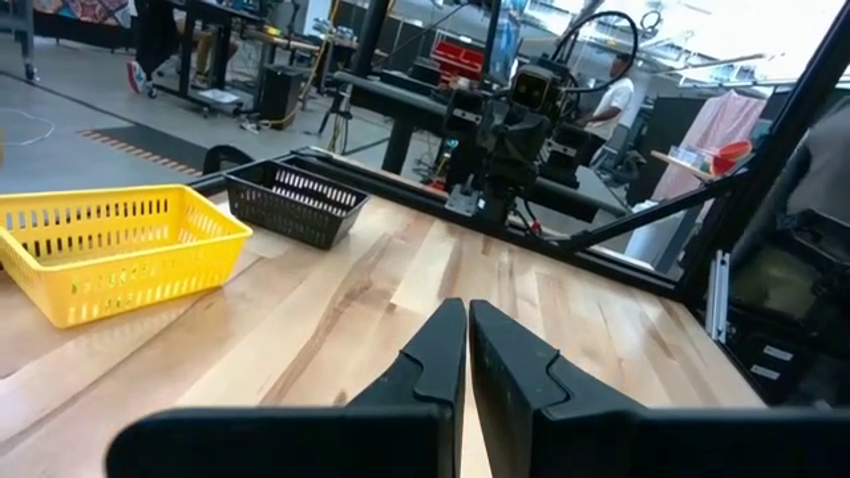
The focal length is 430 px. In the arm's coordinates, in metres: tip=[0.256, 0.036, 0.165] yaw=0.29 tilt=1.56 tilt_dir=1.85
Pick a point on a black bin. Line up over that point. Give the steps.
Black bin: pixel (290, 201)
Where the gripper would land: below the image
Offset right in the image ~ -0.138 m
Offset up in the image ~ 0.374 m
Image right, in the arm's axes = (cos(yaw), sin(yaw)) = (cos(0.29), sin(0.29)) = (0.958, 0.286)
Image up, in the arm's axes = (-sin(yaw), cos(yaw)) = (-0.286, 0.958)
Move = offset right * image right + offset up * image up = -0.138 * (0.958, 0.286) + 0.374 * (-0.286, 0.958) = (-0.239, 0.319) m
Target = tip + move = (0.256, 0.036) + (-0.239, 0.319) = (0.017, 0.355) m
Length of the move = sqrt((-0.239)**2 + 0.319**2) = 0.399 m
Lined up before the move (within 0.02 m)? 0.399 >= 0.02, so no
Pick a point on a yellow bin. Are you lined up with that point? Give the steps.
Yellow bin: pixel (142, 256)
Where the gripper would land: below the image
Offset right in the image ~ -0.184 m
Offset up in the image ~ 0.180 m
Image right, in the arm's axes = (cos(yaw), sin(yaw)) = (cos(0.29), sin(0.29)) = (0.958, 0.286)
Image up, in the arm's axes = (-sin(yaw), cos(yaw)) = (-0.286, 0.958)
Move = offset right * image right + offset up * image up = -0.184 * (0.958, 0.286) + 0.180 * (-0.286, 0.958) = (-0.228, 0.120) m
Target = tip + move = (0.256, 0.036) + (-0.228, 0.120) = (0.028, 0.156) m
Length of the move = sqrt((-0.228)**2 + 0.120**2) = 0.258 m
Lined up (within 0.02 m)? 0.258 >= 0.02, so no
